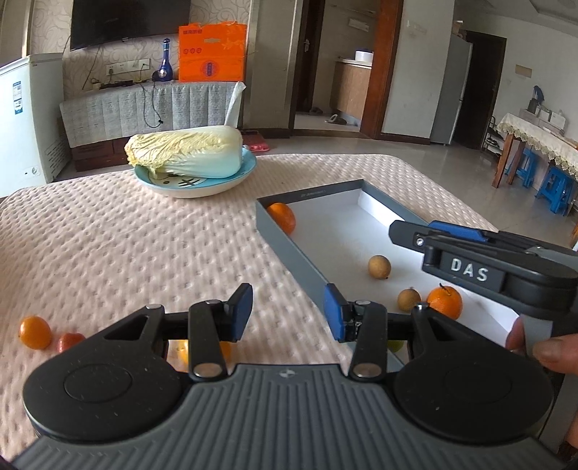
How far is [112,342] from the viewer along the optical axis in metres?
0.06

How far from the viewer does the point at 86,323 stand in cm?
18.1

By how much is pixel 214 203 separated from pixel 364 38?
3.74 m

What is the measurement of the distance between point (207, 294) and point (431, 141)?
343.9cm

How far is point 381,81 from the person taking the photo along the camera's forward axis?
2236 millimetres

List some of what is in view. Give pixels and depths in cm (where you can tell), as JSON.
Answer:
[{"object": "whole napa cabbage", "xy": [188, 152], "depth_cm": 36.8}, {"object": "shallow grey box", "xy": [289, 255], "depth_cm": 25.8}, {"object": "blue-rimmed plate", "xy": [195, 186]}, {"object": "small orange fruit", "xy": [35, 332]}, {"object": "stem", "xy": [442, 287]}]

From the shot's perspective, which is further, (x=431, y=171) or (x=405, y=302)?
(x=431, y=171)

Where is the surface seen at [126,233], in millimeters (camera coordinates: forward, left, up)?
(291, 200, -8)

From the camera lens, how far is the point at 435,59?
2170 millimetres

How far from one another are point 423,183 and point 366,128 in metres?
2.35

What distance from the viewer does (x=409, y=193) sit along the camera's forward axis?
1.536ft

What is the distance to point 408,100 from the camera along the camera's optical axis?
240.2cm

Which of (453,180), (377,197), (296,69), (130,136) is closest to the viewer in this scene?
(377,197)

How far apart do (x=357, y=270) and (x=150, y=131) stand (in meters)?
1.61

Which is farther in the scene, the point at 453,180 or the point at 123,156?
the point at 453,180

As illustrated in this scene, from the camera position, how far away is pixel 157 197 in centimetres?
36.5

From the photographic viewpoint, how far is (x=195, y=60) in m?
1.31

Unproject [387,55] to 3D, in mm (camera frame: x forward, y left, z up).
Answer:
(2055, -933, 1615)
